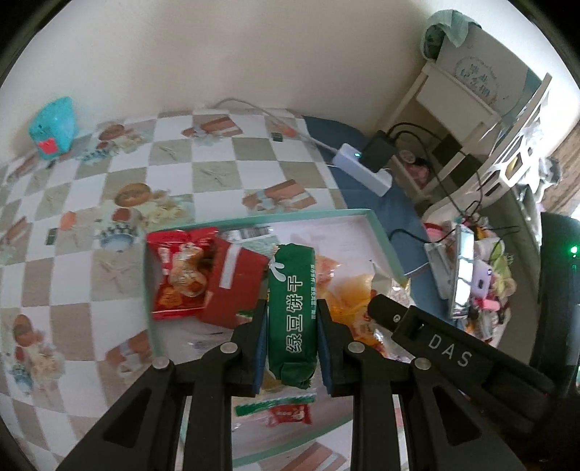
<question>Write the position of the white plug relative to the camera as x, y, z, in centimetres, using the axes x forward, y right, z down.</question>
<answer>[36.4, 16.2, -12.0]</answer>
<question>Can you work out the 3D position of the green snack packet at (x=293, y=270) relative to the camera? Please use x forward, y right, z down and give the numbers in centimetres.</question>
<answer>[11.4, 0.2, 1.1]</answer>
